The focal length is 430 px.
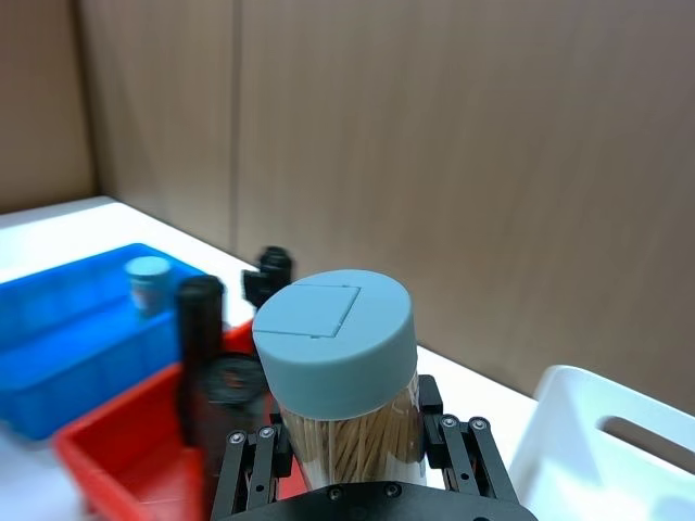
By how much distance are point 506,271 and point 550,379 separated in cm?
14.3

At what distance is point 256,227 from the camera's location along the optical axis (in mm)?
697

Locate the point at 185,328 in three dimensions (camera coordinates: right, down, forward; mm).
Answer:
(-127, 53, 339)

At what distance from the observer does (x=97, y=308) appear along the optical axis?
1.816ft

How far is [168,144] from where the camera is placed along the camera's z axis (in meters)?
0.746

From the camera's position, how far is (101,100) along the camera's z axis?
0.798 m

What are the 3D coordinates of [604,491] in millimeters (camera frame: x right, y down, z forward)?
(246, 219, 402)

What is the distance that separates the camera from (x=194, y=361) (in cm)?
35.2

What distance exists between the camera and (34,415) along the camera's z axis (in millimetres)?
364

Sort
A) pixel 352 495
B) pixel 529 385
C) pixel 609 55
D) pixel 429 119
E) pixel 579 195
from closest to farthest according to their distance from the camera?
pixel 352 495 < pixel 609 55 < pixel 579 195 < pixel 429 119 < pixel 529 385

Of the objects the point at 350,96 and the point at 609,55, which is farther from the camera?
the point at 350,96

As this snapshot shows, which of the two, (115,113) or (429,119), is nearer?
(429,119)

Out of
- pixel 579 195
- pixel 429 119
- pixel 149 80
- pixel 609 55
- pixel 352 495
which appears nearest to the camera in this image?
pixel 352 495

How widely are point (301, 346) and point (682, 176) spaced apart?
415mm

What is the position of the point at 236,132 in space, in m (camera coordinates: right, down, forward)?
(-0.168, -0.197, 0.655)

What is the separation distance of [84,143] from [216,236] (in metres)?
0.362

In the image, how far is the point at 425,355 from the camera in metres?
0.576

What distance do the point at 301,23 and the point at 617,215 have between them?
0.429m

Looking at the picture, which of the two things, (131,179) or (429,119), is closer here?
(429,119)

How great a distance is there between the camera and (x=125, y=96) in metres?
0.760

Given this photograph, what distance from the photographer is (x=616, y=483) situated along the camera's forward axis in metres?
0.400

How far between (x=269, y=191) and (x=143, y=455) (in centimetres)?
40.1

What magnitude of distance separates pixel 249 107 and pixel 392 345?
58.8 cm
